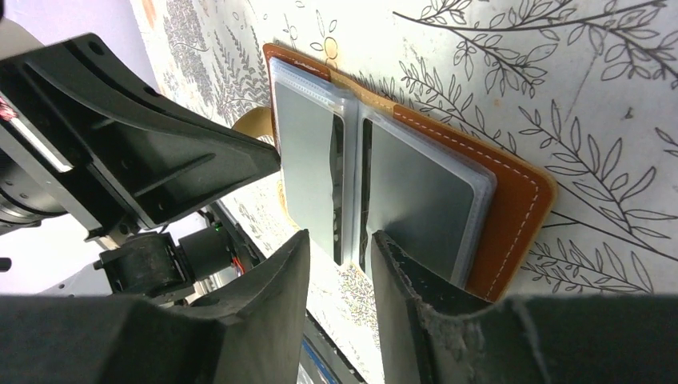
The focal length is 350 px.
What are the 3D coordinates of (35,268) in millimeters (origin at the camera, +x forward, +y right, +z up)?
(617, -554, -131)

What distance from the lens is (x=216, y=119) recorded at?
340 mm

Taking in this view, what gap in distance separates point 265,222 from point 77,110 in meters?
0.181

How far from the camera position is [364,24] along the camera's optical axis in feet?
0.408

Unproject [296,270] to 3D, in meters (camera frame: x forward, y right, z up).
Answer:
(0.105, -0.014, -0.022)

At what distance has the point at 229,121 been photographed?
30.5 cm

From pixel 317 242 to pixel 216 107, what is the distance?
7.86 inches

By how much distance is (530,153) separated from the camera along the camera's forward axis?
91 mm

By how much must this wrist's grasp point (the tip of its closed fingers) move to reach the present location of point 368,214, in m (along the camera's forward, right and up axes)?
(0.002, 0.012, 0.010)

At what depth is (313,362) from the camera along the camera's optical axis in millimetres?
353

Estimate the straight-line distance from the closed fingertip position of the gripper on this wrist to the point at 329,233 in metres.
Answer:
0.033

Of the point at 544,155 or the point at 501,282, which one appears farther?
the point at 501,282

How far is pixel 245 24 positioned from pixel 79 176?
0.125 metres

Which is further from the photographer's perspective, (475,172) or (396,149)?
(396,149)

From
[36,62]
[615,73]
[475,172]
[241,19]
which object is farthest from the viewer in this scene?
[241,19]

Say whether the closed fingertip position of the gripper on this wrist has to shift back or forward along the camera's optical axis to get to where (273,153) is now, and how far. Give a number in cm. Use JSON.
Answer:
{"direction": "forward", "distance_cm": 4.6}

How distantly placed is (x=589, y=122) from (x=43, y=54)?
0.685 feet

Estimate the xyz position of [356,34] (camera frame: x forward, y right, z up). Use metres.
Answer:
(0.129, 0.005, 0.061)

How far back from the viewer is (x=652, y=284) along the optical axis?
0.256 feet

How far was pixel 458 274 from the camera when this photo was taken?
0.383 feet

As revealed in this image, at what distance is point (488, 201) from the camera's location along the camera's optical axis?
9.9 cm

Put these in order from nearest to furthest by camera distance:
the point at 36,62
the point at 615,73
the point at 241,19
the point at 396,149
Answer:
1. the point at 615,73
2. the point at 396,149
3. the point at 36,62
4. the point at 241,19

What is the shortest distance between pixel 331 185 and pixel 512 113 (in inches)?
3.46

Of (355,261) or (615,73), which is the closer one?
(615,73)

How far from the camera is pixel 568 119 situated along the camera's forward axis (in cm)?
8.0

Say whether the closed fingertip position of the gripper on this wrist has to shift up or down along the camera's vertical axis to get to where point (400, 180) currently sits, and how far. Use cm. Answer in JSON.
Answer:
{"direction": "up", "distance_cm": 2.4}
